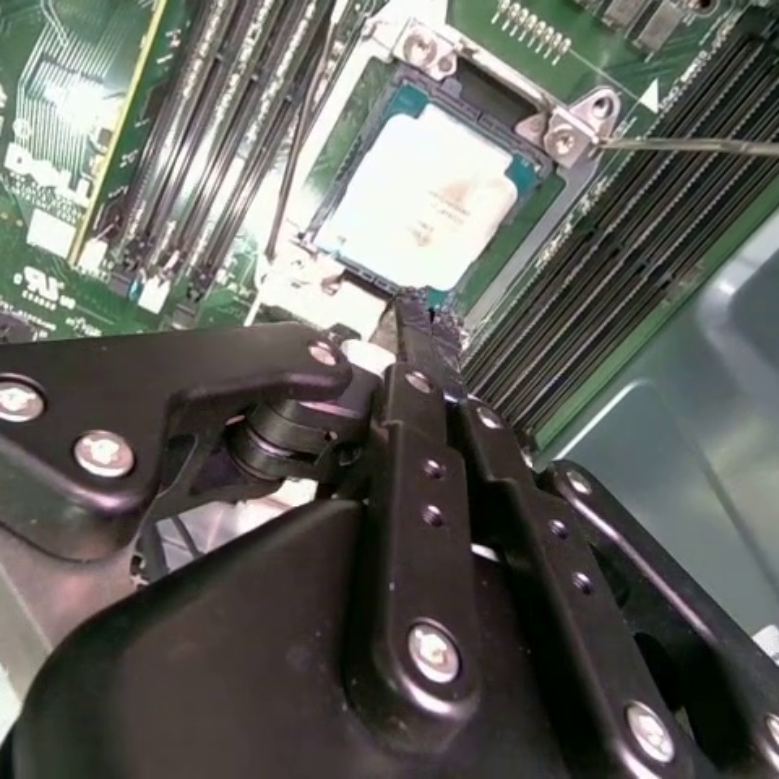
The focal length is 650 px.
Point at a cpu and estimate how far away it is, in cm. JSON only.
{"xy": [427, 193], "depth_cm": 18.3}
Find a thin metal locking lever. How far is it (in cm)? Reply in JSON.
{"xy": [721, 145], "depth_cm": 13.4}
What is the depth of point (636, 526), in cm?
11.4
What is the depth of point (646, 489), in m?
0.190
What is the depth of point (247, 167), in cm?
18.6
